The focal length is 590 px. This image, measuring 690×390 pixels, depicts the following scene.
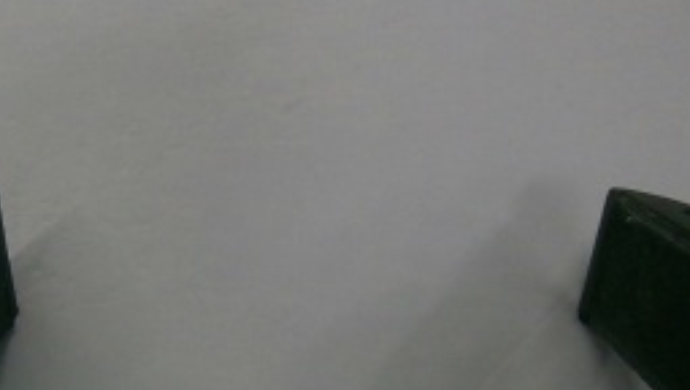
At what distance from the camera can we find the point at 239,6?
12.5 cm

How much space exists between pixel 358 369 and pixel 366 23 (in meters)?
0.073

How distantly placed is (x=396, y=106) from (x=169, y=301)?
0.058 metres

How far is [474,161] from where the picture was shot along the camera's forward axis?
0.117 meters

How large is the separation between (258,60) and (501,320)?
0.067 m

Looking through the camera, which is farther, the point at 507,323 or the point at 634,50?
the point at 634,50

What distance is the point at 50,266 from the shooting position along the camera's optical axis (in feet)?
0.308

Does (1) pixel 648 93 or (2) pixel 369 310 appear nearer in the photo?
(2) pixel 369 310

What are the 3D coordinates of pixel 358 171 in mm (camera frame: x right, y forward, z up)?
(2, 112, 4)

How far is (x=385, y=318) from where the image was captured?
0.100 metres

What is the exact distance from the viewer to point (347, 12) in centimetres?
12.9

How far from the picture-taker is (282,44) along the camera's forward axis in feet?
0.401

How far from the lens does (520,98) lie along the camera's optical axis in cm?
12.5

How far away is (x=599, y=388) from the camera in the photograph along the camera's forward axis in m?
0.101

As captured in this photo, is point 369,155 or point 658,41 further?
point 658,41

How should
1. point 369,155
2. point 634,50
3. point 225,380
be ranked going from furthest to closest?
point 634,50, point 369,155, point 225,380

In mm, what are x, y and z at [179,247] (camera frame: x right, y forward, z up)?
(-29, 99, -9)

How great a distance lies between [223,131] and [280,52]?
0.072 ft

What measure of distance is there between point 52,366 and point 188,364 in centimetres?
2.2

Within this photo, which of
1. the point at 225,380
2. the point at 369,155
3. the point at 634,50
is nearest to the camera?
the point at 225,380

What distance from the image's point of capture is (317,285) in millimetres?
100

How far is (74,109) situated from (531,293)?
0.090 m

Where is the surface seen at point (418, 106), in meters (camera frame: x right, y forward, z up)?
(0.014, 0.121, 0.017)
